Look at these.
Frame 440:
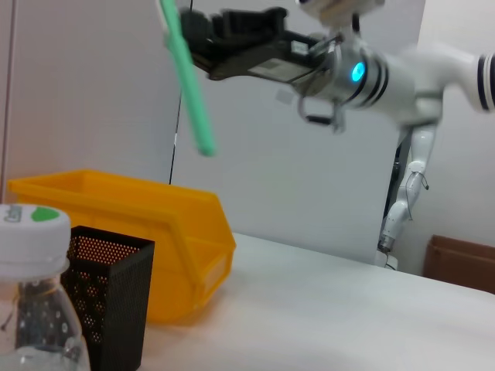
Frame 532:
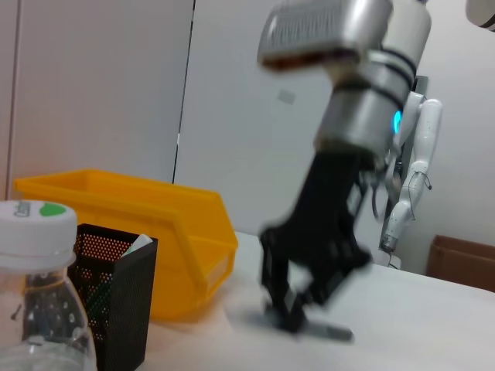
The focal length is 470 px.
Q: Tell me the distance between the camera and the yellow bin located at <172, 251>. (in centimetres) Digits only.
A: 45.3
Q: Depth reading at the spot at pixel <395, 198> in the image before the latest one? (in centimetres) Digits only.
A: 228.8
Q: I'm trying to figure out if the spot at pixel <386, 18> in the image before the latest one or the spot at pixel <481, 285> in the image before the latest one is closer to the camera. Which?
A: spot at pixel <386, 18> in the image before the latest one
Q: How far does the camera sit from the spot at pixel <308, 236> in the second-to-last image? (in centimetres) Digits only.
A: 84.9
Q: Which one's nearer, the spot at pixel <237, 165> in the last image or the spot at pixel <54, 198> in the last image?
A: spot at pixel <54, 198> in the last image
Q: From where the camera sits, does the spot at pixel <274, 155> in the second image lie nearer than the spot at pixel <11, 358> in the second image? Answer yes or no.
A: No.
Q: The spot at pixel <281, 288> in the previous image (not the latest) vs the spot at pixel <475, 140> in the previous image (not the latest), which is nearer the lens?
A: spot at pixel <281, 288> in the previous image (not the latest)
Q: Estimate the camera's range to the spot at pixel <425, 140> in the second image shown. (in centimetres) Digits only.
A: 216.8
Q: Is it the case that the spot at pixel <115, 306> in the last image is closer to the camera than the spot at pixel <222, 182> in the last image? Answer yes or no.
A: Yes.
